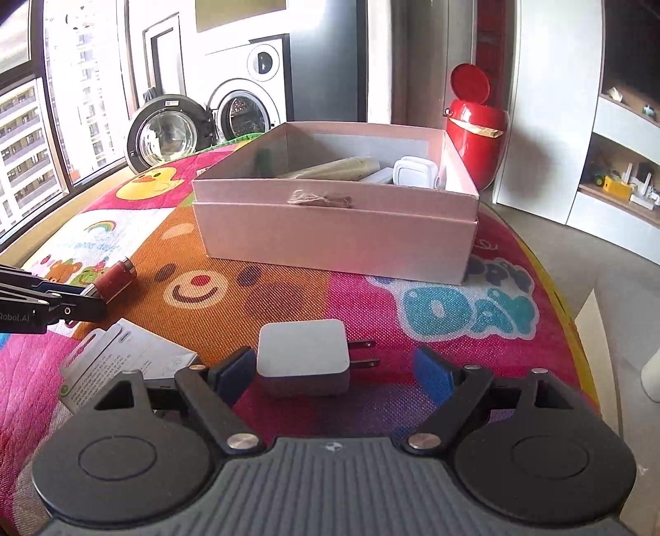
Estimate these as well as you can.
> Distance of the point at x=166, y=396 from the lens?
7 centimetres
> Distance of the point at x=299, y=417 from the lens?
14 centimetres
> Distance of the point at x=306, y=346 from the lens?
15 centimetres
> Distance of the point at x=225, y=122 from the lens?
146 centimetres
